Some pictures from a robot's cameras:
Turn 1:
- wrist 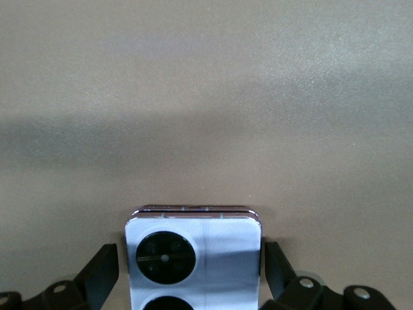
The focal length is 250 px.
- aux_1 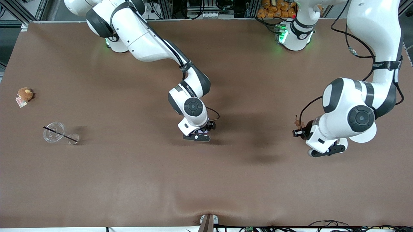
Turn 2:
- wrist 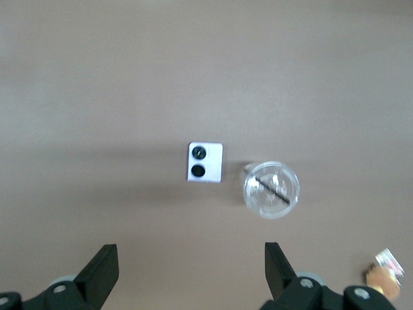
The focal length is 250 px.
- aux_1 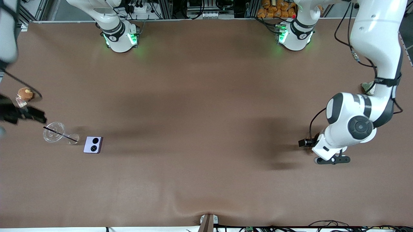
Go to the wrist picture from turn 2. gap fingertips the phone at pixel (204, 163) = 0.400 m
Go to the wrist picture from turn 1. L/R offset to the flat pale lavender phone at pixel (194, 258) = 0.003 m right
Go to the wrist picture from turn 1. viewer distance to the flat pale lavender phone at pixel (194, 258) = 0.130 m
